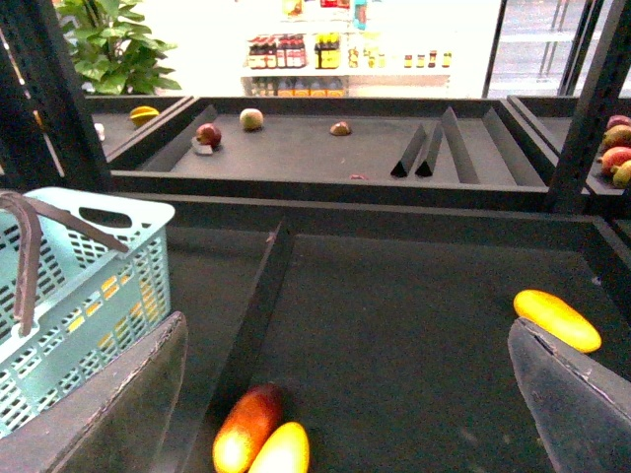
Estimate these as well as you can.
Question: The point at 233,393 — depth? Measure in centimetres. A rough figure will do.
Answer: 51

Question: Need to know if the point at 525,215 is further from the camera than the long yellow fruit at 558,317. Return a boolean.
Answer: true

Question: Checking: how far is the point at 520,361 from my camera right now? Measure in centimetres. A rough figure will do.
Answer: 10

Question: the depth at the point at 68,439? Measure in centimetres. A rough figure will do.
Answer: 6

